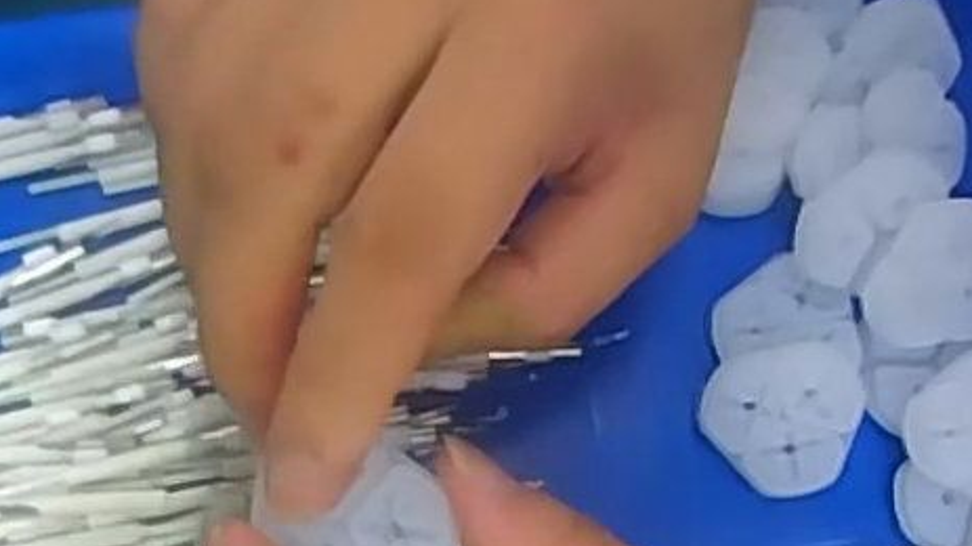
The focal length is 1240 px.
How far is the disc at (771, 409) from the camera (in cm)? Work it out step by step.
Endpoints: (696, 413), (865, 412)
Real size ≈ 4.1 cm
Size in the image = sqrt((865 - 696)^2 + (413 - 412)^2) = 169 px
Depth = focal length * real size / size in the image = 1240 * 4.1 / 169 = 30.1 cm
